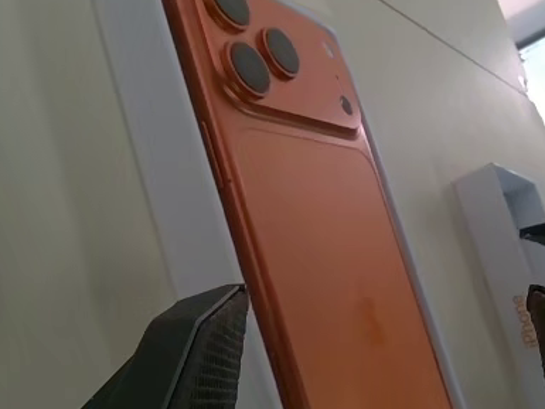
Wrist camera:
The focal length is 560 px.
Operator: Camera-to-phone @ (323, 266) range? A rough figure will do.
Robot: That's 6 inches.
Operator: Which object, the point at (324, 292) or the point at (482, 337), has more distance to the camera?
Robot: That would be the point at (482, 337).
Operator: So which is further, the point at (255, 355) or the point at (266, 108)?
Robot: The point at (266, 108) is farther.
